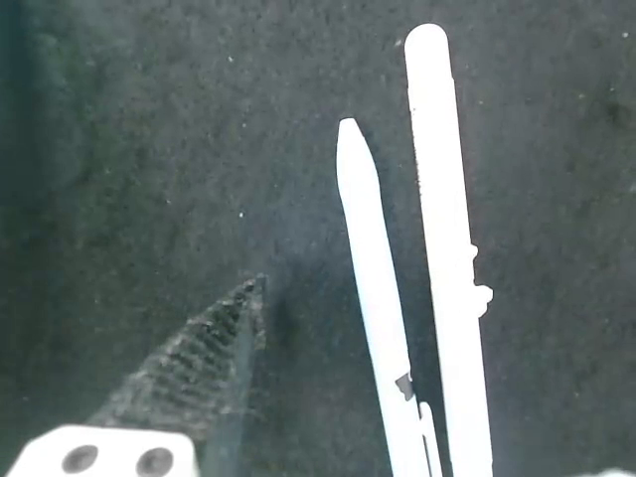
1. What distance separates the pointed white pen seen at x=370, y=269 from the camera? In centimeters, please. Roughly is fine. Say it as you would aloud.
Thirteen centimetres
2. Camera-to-rounded white pen seen at x=442, y=199 range? In centimeters, please. Roughly is fine. Say it as you would aloud.
Fourteen centimetres
3. So how far away from us is pixel x=190, y=161 in this picture? In centimeters, please. Roughly is fine. Say it as you would aloud.
Thirteen centimetres
4. More than 20 centimetres between the camera and pixel x=552, y=21? Answer yes or no.
No
5. I'm checking: pixel x=82, y=250 further than 30 centimetres from the camera? Answer yes or no.
No
6. How far into the scene is pixel x=264, y=49, counting from the camera? In centimeters, please. Roughly is fine. Say it as you would aloud.
Thirteen centimetres
7. Tell me which of pixel x=602, y=426 and pixel x=65, y=448 sits nearer to the lens.
Pixel x=65, y=448
8. Tell me the distance from the camera to pixel x=602, y=420. In centimeters, please. Roughly is fine. Say it as you would aloud.
Fifteen centimetres
